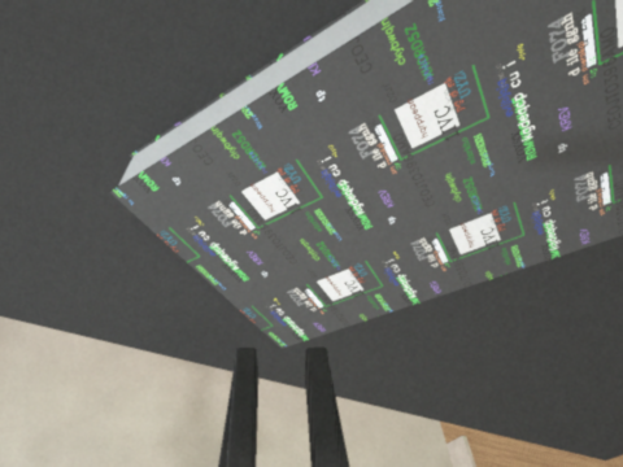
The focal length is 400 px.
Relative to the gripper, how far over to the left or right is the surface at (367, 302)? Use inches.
Right by 2 in.

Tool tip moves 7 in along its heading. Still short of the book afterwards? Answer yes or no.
No.

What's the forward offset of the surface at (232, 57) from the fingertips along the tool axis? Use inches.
Around 5 in.

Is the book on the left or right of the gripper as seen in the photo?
Right.

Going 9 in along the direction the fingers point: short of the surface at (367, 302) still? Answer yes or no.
No.

